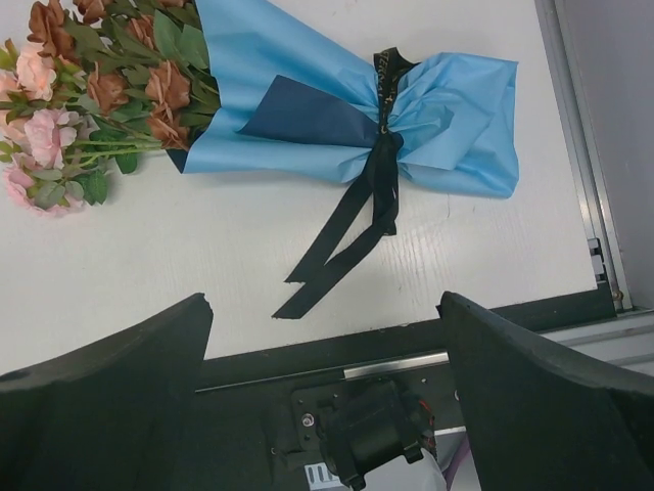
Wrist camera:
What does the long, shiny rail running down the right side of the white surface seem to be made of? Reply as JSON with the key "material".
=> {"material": "metal"}
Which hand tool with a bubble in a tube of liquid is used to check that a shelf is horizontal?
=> A spirit level
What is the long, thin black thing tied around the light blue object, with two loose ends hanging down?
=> A ribbon
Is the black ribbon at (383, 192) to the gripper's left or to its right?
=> For the black ribbon at (383, 192), it's right.
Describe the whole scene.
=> A bouquet wrapped in light blue, tied with a black ribbon, lies on a white surface, with brown and pink flowers at the left. Two dark gripper fingers reach in from the bottom of the view. A metal rail runs down the right side, and some dark machinery can be seen below the surface's edge.
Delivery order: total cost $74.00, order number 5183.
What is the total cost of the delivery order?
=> $74.00
